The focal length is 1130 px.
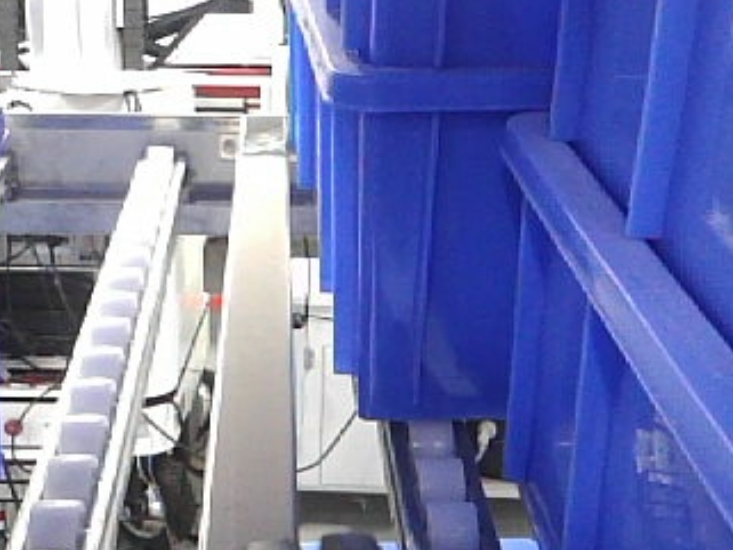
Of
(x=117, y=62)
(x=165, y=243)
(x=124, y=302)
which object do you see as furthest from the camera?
(x=117, y=62)

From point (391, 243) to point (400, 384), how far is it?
7.3cm

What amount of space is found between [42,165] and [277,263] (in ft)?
1.231

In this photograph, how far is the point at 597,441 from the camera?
37.4 cm

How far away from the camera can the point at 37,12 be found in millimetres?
2260

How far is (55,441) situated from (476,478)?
8.11 inches

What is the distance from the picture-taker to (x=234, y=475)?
1.548 feet

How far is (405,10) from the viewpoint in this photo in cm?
48.1

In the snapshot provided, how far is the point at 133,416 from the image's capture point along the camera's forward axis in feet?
1.952

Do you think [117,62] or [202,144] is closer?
[202,144]

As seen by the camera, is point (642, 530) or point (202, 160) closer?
point (642, 530)

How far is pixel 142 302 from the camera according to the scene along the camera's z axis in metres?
0.709

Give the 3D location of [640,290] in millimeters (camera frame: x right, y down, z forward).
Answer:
(73, 5, 309)

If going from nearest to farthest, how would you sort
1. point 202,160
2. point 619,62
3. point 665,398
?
point 665,398 → point 619,62 → point 202,160

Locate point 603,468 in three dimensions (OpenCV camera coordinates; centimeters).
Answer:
(7.8, 6.5, 37.6)

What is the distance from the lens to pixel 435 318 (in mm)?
523

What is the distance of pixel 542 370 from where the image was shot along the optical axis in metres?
0.469

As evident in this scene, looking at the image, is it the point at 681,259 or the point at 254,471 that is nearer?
the point at 681,259

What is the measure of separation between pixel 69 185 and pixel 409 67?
566 mm

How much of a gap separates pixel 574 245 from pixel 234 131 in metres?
0.670

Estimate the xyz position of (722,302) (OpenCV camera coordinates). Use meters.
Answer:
(0.091, 0.007, 0.298)

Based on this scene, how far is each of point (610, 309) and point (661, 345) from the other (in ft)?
0.122

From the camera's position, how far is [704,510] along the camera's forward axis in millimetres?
295
